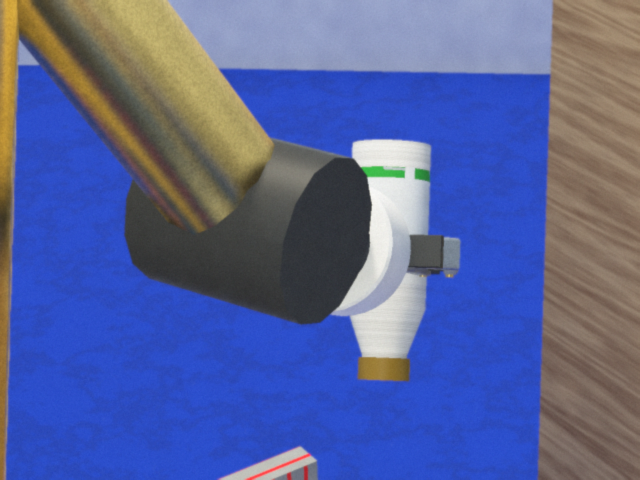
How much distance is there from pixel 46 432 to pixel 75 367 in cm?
18.9

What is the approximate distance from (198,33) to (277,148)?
3.418 metres

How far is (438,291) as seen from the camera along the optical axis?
3.352 meters

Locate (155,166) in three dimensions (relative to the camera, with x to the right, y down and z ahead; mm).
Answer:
(-67, -30, 780)

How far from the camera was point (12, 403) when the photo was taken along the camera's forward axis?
3080 mm

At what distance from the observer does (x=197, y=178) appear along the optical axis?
784 millimetres

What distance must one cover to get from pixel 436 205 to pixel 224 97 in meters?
2.862

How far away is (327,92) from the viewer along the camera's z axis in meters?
4.102

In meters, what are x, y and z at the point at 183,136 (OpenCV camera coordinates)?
(-0.055, -0.042, 0.772)

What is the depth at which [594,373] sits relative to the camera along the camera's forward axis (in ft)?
7.195

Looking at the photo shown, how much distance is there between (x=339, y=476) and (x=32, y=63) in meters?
1.724

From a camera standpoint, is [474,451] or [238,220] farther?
[474,451]

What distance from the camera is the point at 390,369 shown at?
108.9cm

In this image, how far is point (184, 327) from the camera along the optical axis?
128.76 inches

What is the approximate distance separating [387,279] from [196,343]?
227.7cm

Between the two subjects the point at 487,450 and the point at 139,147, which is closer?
the point at 139,147

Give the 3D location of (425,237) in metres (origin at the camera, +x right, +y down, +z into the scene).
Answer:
(0.055, -0.001, 0.998)

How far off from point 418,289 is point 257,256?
12.32 inches

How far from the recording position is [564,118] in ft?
6.889

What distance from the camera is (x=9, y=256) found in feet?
2.501

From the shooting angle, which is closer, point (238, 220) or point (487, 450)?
point (238, 220)
